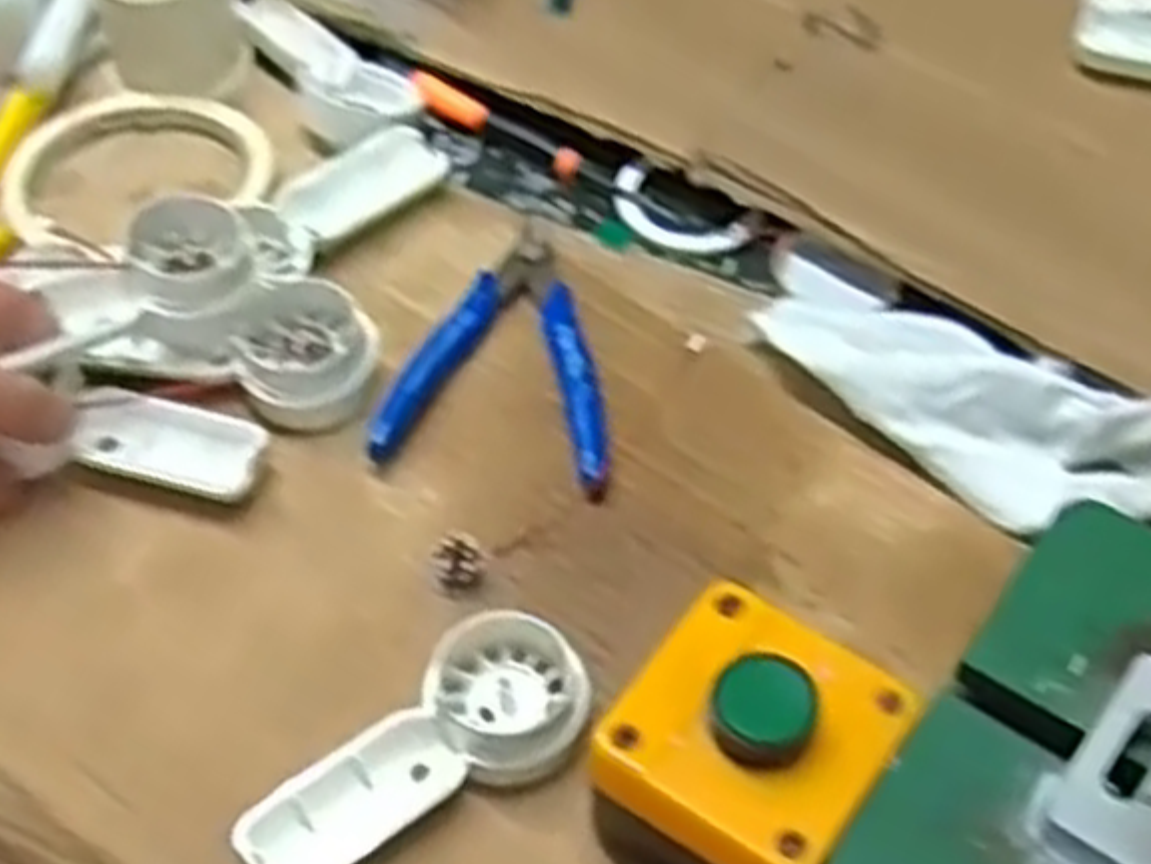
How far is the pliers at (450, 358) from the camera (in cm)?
52.1
